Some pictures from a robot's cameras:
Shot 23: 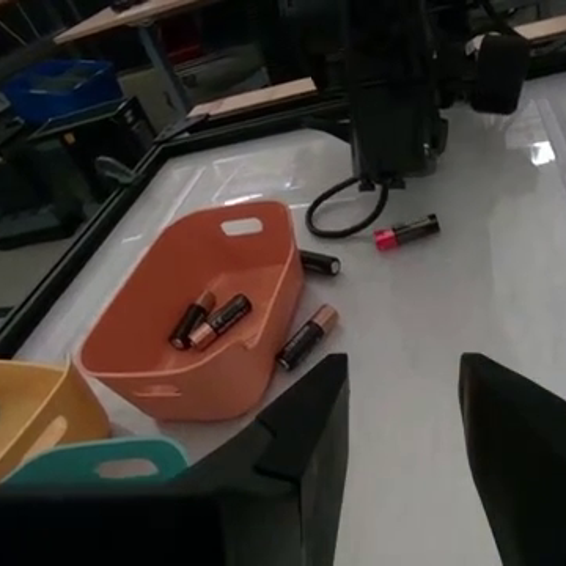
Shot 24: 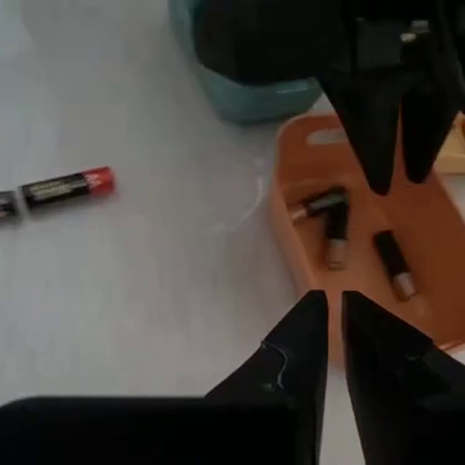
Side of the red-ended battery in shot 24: left.
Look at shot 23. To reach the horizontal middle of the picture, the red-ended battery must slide left.
